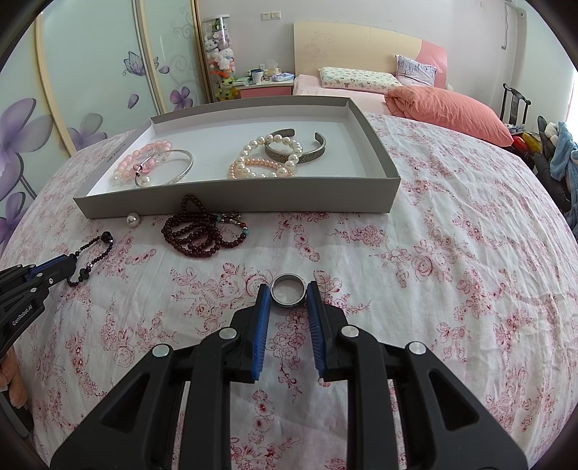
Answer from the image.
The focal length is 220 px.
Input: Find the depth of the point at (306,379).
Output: The camera is 9.7 cm from the point at (306,379).
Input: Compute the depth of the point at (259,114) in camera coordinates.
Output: I'd estimate 29.0 cm.
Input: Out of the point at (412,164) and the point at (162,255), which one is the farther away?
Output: The point at (412,164), it's more distant.
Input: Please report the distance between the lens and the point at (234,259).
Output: That's 14.6 cm.
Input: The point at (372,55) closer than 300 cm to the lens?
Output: Yes.
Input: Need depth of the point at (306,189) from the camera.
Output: It's 14.8 cm away.
